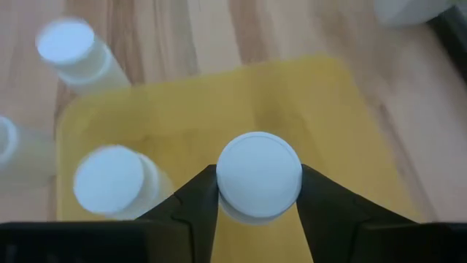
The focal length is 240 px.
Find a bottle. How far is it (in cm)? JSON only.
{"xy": [74, 50], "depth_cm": 15.2}
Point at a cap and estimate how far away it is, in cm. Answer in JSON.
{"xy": [258, 170], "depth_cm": 9.6}
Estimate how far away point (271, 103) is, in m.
0.210
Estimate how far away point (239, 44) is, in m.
0.249
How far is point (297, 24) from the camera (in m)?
0.263
